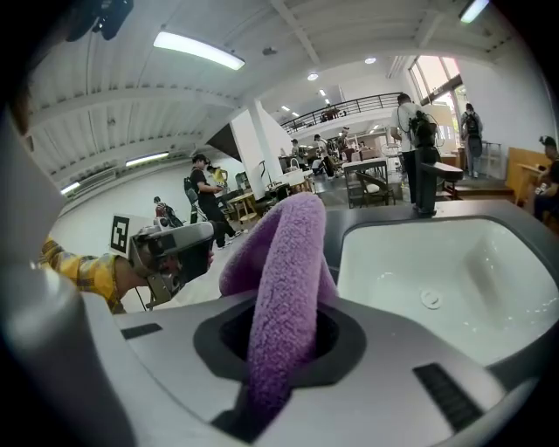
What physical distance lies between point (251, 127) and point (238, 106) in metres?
0.938

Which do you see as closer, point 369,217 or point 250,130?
point 369,217

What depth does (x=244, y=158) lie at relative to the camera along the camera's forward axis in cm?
319.7

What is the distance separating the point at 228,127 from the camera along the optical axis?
3.194 m

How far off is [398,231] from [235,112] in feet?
12.056

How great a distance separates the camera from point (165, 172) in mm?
3452

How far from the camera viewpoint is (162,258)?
0.141 m

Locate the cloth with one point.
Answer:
(286, 253)

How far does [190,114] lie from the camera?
6.593ft

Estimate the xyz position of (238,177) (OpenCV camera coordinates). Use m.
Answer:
(-1.586, -1.675, 4.527)

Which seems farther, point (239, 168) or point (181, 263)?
point (239, 168)

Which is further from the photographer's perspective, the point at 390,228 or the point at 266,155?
the point at 266,155

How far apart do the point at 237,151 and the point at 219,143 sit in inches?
28.81

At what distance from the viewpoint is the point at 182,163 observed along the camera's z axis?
384.9 centimetres

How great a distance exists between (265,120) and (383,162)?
2.545 m

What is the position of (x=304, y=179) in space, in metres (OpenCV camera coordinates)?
(0.361, -0.733, 2.107)

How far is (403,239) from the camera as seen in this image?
0.204m

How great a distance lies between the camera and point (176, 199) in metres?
3.845
